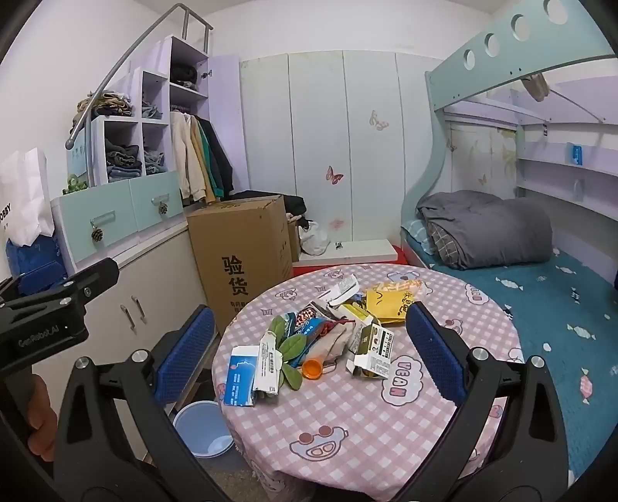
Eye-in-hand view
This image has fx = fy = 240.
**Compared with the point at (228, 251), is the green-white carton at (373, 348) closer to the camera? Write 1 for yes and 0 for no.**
1

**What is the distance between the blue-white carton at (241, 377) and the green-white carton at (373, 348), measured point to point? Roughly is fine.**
20 centimeters.

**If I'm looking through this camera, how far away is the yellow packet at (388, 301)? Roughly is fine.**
41 centimeters.

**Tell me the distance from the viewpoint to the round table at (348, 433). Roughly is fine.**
21 centimeters.

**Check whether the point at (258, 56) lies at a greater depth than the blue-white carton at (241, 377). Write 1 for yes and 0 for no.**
1

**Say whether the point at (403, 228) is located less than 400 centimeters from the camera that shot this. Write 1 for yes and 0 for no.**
1

